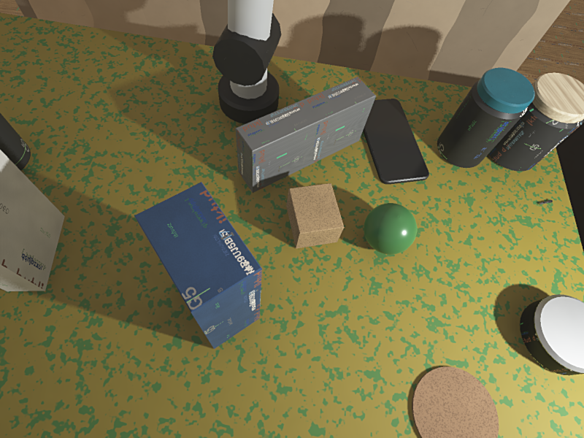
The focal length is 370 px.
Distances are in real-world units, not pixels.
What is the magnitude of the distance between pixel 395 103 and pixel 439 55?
0.242 m

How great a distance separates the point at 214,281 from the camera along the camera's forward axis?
0.880ft

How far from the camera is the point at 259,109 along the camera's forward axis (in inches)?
20.64

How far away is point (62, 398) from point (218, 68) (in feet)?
1.335

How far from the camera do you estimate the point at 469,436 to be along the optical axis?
1.253 feet

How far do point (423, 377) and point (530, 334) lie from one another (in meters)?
0.133

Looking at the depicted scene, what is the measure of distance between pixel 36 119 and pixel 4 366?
0.328 m

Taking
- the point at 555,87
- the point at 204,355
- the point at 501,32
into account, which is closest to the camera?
the point at 204,355

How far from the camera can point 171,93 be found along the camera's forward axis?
1.851 ft

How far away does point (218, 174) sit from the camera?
50.5cm

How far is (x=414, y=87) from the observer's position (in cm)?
61.7

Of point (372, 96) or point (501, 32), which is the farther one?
point (501, 32)

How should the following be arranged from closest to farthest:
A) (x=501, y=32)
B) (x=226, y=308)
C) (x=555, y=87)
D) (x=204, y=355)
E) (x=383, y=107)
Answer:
(x=226, y=308) < (x=204, y=355) < (x=555, y=87) < (x=383, y=107) < (x=501, y=32)

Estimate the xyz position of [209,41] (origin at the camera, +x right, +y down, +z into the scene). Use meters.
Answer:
(-0.169, -0.365, 0.771)

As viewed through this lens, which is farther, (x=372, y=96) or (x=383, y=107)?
(x=383, y=107)

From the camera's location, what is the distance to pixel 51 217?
0.427m

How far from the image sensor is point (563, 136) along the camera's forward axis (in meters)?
0.481

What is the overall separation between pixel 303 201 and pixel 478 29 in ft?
1.688

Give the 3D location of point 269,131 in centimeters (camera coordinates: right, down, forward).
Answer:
(-2.7, -10.1, 43.2)

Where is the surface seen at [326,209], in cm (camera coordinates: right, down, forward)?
(4.1, -1.1, 44.4)

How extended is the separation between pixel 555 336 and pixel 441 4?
1.821ft

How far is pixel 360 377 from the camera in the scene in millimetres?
403

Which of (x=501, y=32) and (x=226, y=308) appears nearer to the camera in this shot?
(x=226, y=308)
